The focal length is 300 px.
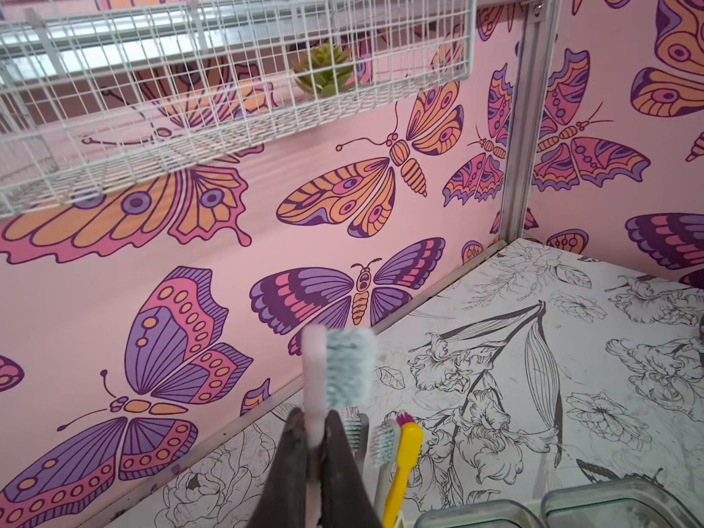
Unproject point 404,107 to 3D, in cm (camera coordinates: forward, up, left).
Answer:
(42.9, 20.9, -7.1)

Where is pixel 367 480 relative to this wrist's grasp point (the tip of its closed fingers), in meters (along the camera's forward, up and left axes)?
(0.117, -0.093, -0.021)

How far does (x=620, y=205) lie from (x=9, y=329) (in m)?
0.824

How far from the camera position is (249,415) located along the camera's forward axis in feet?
1.322

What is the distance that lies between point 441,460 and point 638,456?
17.8cm

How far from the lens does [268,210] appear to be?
345 mm

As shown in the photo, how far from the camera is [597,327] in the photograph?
1.490ft

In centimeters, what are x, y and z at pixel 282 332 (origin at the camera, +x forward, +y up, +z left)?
(40.9, -9.0, 10.0)

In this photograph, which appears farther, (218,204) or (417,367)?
(417,367)

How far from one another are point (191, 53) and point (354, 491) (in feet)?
0.934

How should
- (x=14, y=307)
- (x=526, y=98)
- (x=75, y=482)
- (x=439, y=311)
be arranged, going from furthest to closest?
(x=526, y=98) → (x=439, y=311) → (x=75, y=482) → (x=14, y=307)

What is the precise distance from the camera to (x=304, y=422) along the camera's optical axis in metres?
0.082

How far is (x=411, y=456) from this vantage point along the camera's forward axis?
0.176 metres

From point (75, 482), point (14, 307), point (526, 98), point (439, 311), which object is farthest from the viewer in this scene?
point (526, 98)

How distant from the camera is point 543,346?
1.426 feet

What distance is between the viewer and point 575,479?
1.010 feet

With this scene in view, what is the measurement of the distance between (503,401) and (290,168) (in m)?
0.360

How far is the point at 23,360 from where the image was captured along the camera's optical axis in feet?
0.770

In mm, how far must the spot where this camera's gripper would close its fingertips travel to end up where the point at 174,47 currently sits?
265

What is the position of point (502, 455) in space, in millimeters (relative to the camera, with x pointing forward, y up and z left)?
(327, -182, -150)

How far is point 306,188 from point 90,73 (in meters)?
0.225

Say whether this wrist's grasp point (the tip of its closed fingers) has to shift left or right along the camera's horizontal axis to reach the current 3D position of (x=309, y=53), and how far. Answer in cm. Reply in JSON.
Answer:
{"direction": "left", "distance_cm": 2.5}

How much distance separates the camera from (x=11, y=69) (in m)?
0.165

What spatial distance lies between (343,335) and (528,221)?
713mm

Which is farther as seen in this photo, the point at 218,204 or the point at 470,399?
the point at 470,399

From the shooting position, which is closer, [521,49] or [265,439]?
[265,439]

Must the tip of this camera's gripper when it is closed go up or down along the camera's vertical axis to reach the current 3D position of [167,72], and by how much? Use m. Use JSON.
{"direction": "up", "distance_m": 0.187}
